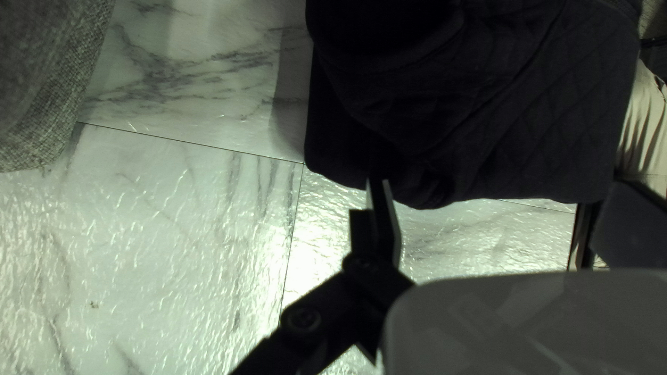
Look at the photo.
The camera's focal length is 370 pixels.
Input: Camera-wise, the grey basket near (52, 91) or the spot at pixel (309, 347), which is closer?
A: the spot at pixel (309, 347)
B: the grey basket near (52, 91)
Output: A
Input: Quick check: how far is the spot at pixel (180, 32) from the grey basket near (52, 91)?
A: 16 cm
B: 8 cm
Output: B
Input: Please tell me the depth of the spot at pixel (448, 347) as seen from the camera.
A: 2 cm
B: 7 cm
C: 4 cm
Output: B
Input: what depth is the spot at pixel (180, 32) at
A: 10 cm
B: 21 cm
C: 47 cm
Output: B
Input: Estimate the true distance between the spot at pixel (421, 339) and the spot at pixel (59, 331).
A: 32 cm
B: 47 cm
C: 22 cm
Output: C
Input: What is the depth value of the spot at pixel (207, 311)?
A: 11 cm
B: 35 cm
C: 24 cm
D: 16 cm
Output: C
